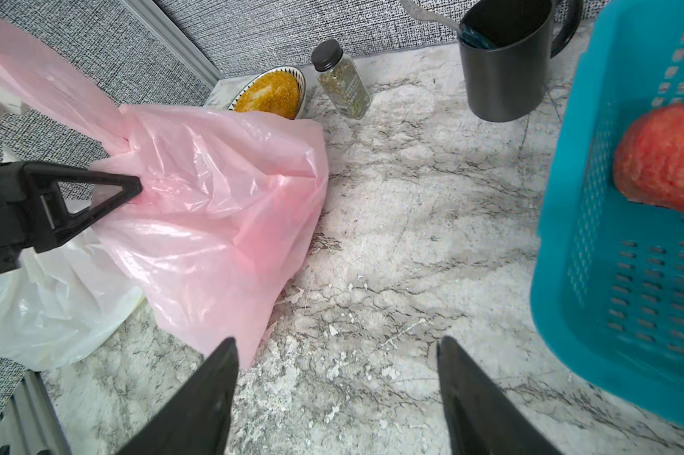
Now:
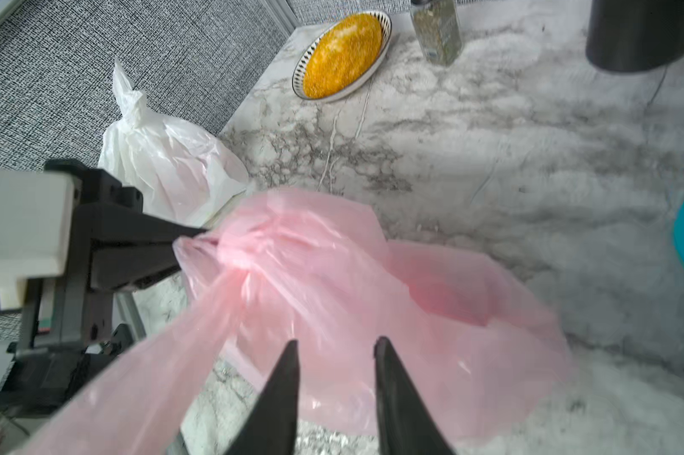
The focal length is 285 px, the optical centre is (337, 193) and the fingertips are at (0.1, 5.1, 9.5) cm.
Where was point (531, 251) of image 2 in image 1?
[447, 299]
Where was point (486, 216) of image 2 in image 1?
[406, 268]
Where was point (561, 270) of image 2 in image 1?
[473, 315]
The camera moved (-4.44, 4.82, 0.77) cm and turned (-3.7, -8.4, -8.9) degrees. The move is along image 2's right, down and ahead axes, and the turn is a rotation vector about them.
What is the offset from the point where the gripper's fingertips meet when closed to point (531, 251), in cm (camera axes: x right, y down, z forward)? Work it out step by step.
In image 1: (447, 299)
Lens distortion: small
Without the rotation = (447, 299) rotated by (3.7, 8.4, 8.9) degrees = (477, 304)
Parallax in x = 477 - 531 = -54 px
Pixels from centre = 477 - 337 = 140 px
Depth = (focal length × move right - pixels from centre × move ahead) / parallax = (285 × (-4.44) - 140 × 0.77) / (-54) = (-1265.4 - 107.8) / (-54) = -1373.2 / (-54) = 25.4 cm
Right of the camera ≈ 17.3 cm
Down from the camera ≈ 4.8 cm
From the fingertips = (right, down, depth) - fingertips = (17.3, 4.8, 25.4) - (0.1, 5.1, 9.5) = (17.2, -0.3, 15.9) cm
Between the fingers? no
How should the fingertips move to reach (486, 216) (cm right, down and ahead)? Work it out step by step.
In image 1: (406, 268)
Lens distortion: small, but non-square pixels can throw off triangulation
Estimated depth ≈ 29.3 cm
Right of the camera ≈ 15.3 cm
Down from the camera ≈ 2.2 cm
From the fingertips = (right, down, depth) - fingertips = (15.3, 2.2, 29.3) - (0.1, 5.1, 9.5) = (15.2, -2.9, 19.8) cm
Between the fingers? no
